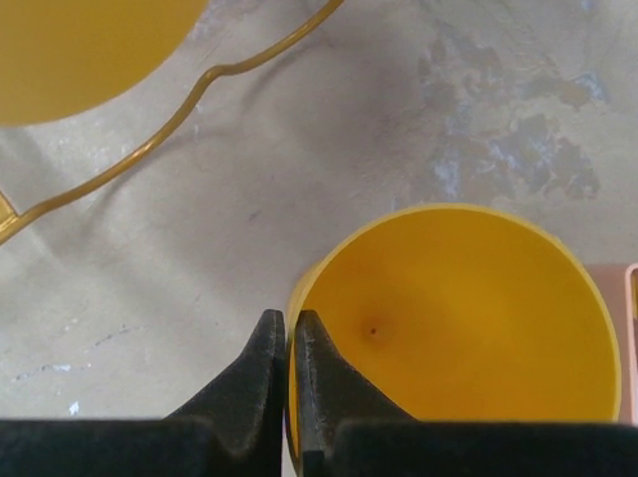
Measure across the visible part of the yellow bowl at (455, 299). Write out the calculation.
True size ≈ 7.8 cm
Edge pixels: (288, 311), (607, 314)
Size in pixels = √((607 − 288)² + (314 − 311)²) = 319 px
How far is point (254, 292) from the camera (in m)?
0.297
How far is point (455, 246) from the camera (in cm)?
15.4
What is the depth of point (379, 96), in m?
0.307
